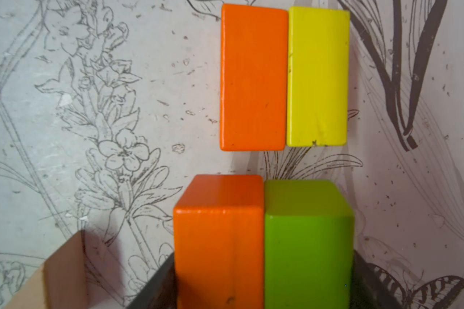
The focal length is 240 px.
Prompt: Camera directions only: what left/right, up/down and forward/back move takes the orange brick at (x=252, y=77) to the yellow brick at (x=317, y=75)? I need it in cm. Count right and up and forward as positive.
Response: [3.0, 0.2, 0.6]

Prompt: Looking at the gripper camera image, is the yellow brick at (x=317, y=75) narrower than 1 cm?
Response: No

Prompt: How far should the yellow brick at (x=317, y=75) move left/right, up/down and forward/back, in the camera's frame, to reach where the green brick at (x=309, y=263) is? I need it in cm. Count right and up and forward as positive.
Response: [-1.0, -6.4, -3.3]

